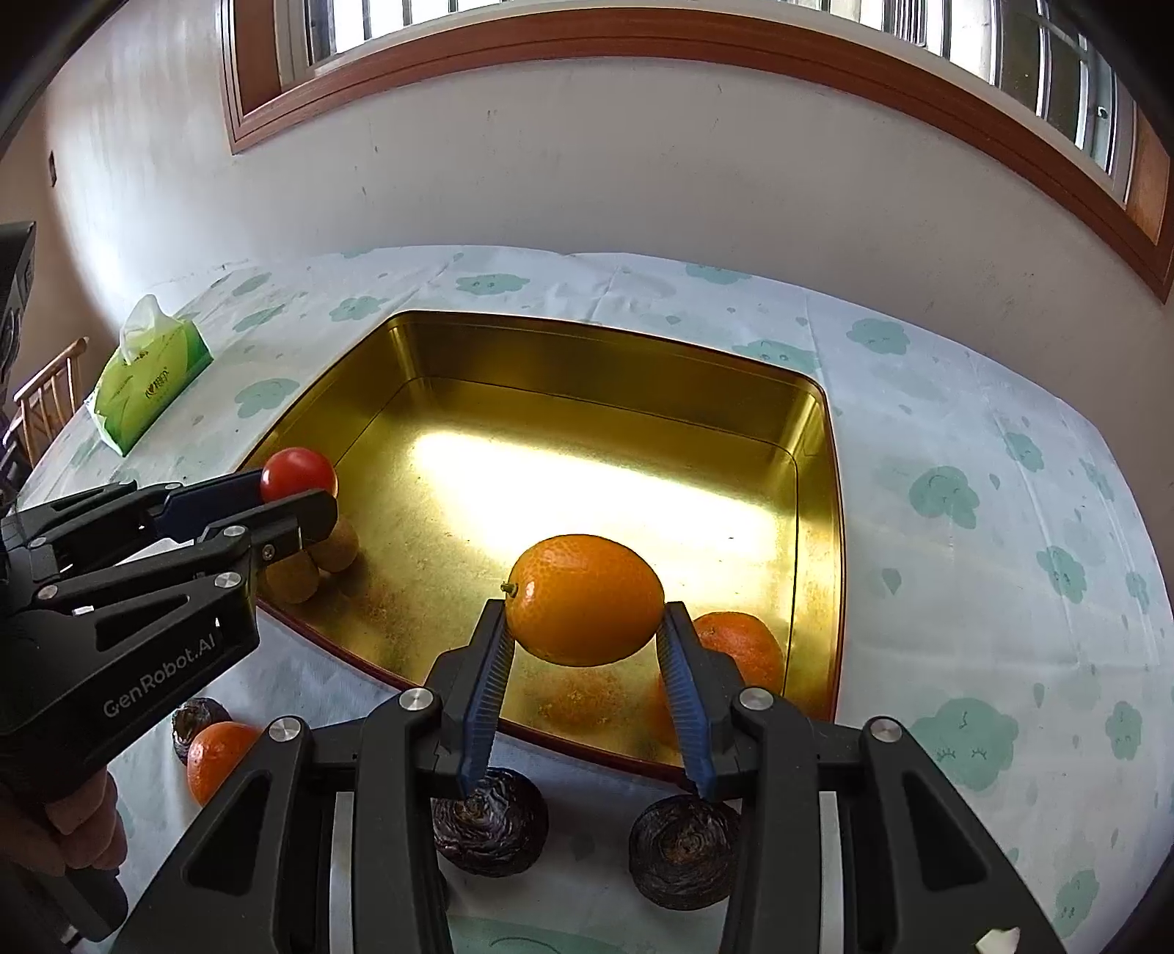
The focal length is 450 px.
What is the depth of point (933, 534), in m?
0.190
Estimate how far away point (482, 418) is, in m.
0.242
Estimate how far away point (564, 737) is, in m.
0.140
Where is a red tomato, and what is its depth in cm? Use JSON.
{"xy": [291, 472], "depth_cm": 14.1}
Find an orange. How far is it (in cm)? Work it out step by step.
Pixel: (585, 601)
Endpoints: (506, 600), (663, 600)
Apparent span = 663 − 506 = 157 px
Actual span ≈ 3.9 cm
Depth = focal length × actual span ÷ apparent span = 450 × 3.9 ÷ 157 = 11.2 cm
